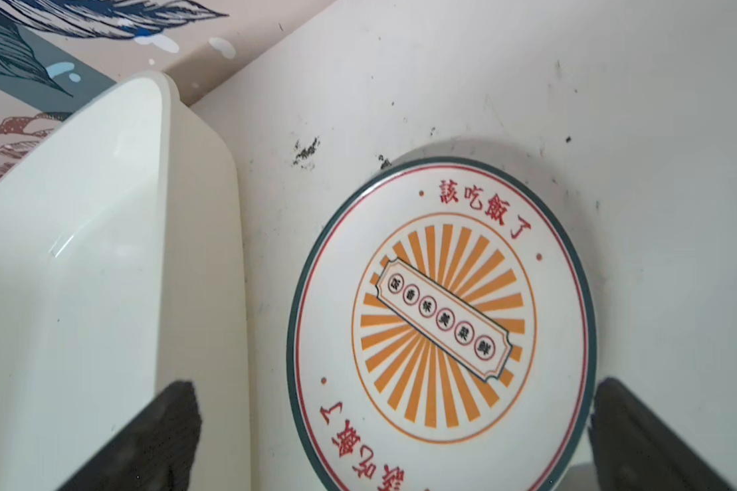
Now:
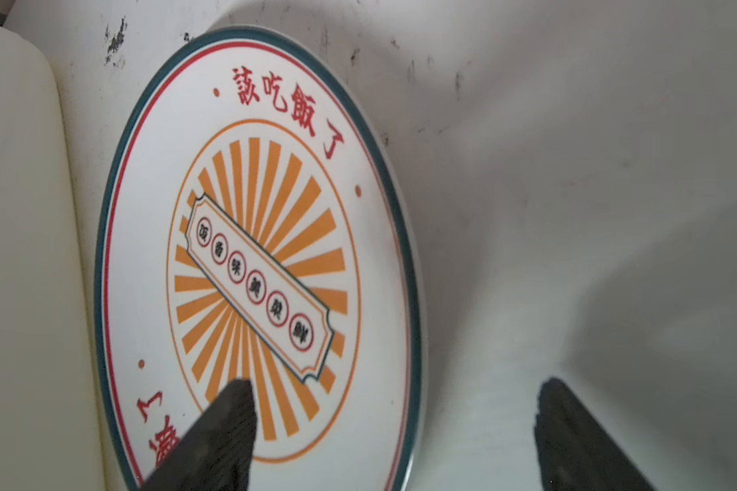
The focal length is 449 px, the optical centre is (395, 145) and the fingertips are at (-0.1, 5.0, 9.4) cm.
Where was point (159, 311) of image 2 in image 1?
[344, 341]
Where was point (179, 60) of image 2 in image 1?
[395, 171]
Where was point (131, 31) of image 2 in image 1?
[323, 147]
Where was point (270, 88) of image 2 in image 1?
[470, 194]
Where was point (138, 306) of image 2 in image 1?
[325, 337]
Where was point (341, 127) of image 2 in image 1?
[531, 219]
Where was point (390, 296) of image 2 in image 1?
[560, 319]
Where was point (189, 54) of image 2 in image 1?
[405, 168]
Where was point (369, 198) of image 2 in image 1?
[550, 261]
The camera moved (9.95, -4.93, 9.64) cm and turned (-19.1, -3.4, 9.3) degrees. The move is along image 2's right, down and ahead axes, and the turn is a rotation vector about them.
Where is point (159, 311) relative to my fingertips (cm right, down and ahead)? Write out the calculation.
Same point in image 1: (344, 341)
Lens distortion: small
With the camera's turn undone = (344, 341) rotated by (19.1, 3.4, -9.3) degrees = (392, 183)
Parallax in x = 392 - 159 = 233 px
Pixels from centre = 392 - 395 = -3 px
Depth = (focal length * move right - pixels from centre * move ahead) / parallax = (449 * 9.95 - (-3) * 9.64) / 233 = (4467.55 - (-28.92)) / 233 = 4496.47 / 233 = 19.3 cm
Right of the camera ~ -10.1 cm
Down from the camera ~ 6.7 cm
From the fingertips = (right, down, depth) - fingertips = (-10.1, 6.7, 19.3) - (-0.1, 5.0, 9.4) = (-10.0, 1.7, 9.9) cm
Would the fingertips close on that exact spot? no
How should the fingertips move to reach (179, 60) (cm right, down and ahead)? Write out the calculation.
Same point in image 1: (395, 171)
Lens distortion: small
With the camera's turn undone = (395, 171) rotated by (19.1, 3.4, -9.3) degrees = (414, 16)
Parallax in x = 414 - 179 = 235 px
Pixels from centre = 414 - 395 = 19 px
Depth = (focal length * move right - pixels from centre * move ahead) / parallax = (449 * 9.95 - 19 * 9.64) / 235 = (4467.55 - 183.16) / 235 = 4284.39 / 235 = 18.2 cm
Right of the camera ~ -8.8 cm
Down from the camera ~ -3.3 cm
From the fingertips = (right, down, depth) - fingertips = (-8.8, -3.3, 18.2) - (-0.1, 5.0, 9.4) = (-8.7, -8.3, 8.8) cm
Would the fingertips close on that exact spot? no
